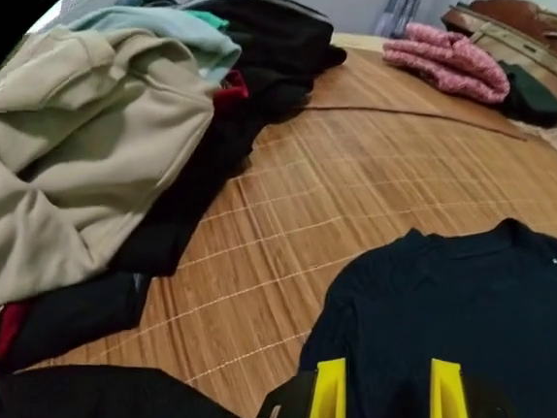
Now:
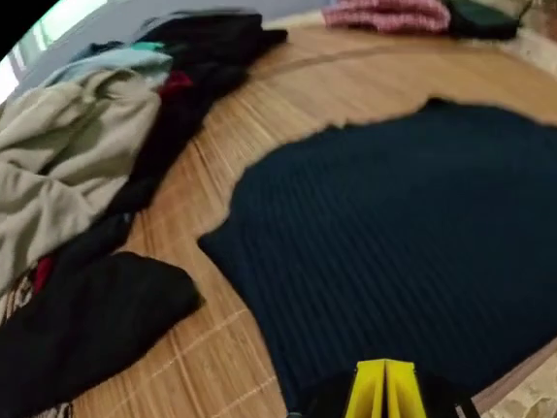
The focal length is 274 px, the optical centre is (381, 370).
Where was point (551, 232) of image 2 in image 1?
out of view
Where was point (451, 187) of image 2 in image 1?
[535, 373]
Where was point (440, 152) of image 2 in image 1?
[524, 318]
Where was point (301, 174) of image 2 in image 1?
[397, 316]
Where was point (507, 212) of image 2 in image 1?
out of view
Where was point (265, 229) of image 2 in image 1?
[368, 402]
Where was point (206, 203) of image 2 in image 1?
[264, 308]
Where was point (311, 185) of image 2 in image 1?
[413, 343]
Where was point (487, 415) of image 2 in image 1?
out of view
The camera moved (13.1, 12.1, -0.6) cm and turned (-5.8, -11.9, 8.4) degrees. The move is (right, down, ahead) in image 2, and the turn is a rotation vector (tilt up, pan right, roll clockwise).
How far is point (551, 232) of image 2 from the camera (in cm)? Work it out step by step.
Match in image 1: out of view, so can't triangulate
Depth: about 22.0 cm
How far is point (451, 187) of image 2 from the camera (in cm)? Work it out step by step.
Match in image 1: (535, 373)
Lens distortion: too large to triangulate
Depth: about 21.2 cm
